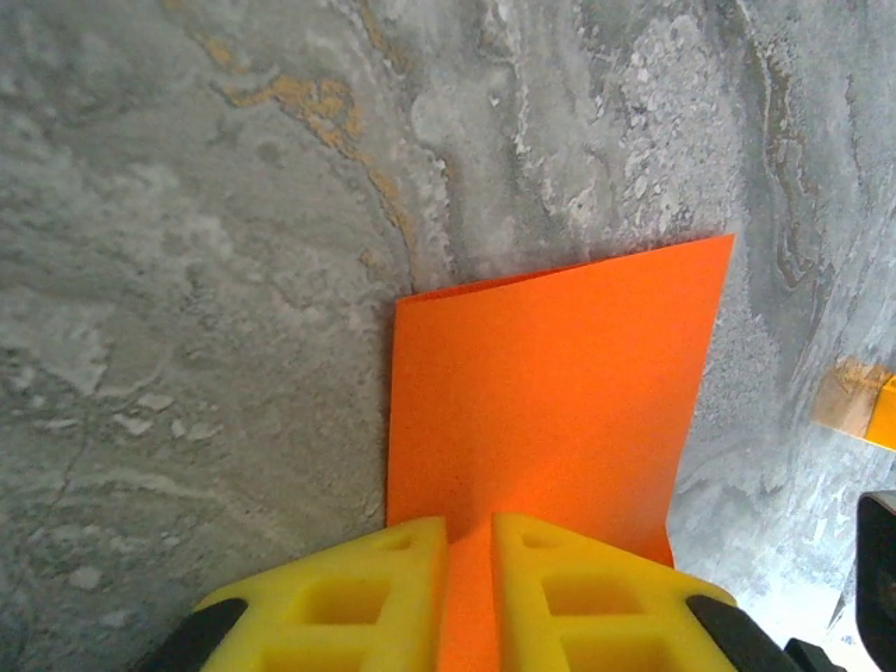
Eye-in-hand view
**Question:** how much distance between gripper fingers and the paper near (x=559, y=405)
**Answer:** 3.0 centimetres.

